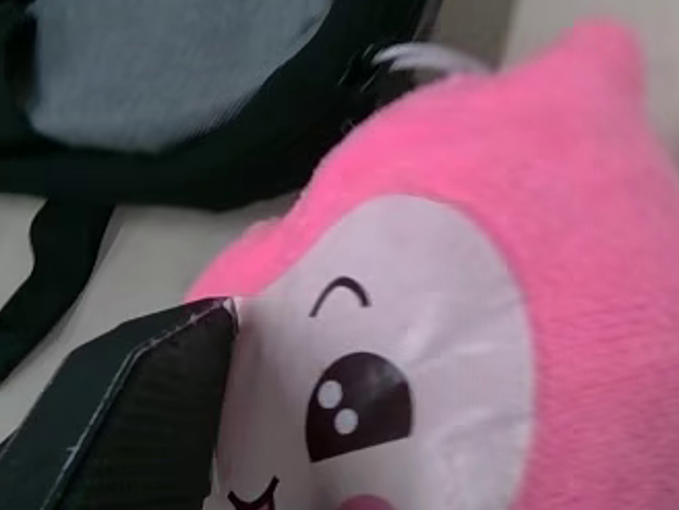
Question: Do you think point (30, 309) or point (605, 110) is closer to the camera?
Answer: point (605, 110)

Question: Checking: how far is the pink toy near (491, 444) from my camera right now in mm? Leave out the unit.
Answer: 80

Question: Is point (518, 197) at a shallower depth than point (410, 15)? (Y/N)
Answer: Y.

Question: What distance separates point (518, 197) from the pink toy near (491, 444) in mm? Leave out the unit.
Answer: 27

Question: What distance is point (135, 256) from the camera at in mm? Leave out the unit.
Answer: 215

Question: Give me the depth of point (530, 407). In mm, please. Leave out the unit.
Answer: 78

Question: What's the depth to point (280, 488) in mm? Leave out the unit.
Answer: 94

